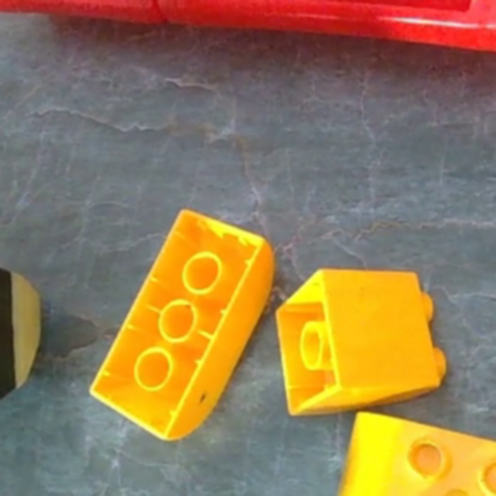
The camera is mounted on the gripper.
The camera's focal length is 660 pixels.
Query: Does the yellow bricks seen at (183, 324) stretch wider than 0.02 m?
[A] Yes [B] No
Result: [A] Yes
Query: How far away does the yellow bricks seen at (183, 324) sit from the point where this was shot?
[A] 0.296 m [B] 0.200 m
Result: [B] 0.200 m
